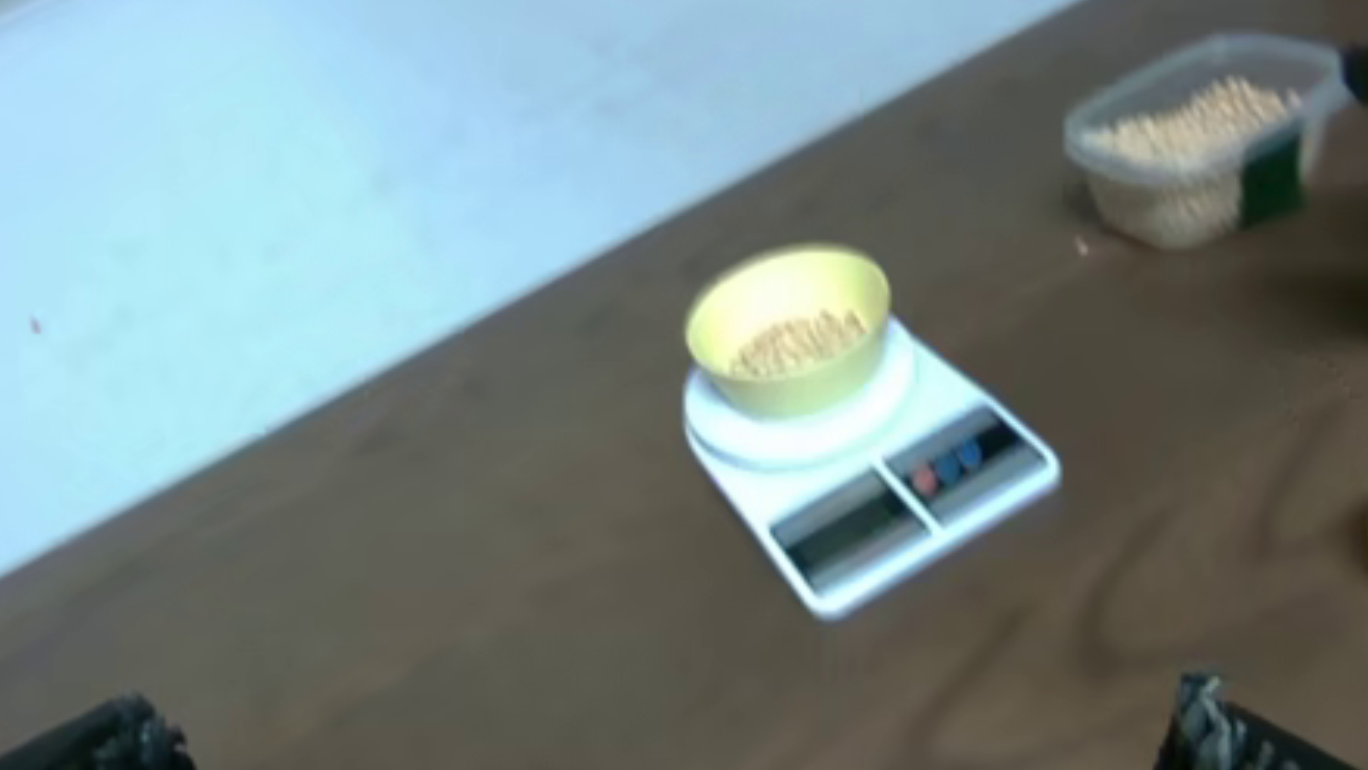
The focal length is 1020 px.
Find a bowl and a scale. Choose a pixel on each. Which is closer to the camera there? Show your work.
Bowl: pixel (805, 282), depth: about 62.5 cm
Scale: pixel (867, 484), depth: about 54.5 cm
Compare the depths: 54.5 < 62.5
Closer to the camera: scale
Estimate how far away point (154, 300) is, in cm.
77.4
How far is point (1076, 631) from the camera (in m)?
0.46
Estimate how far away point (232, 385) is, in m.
0.83
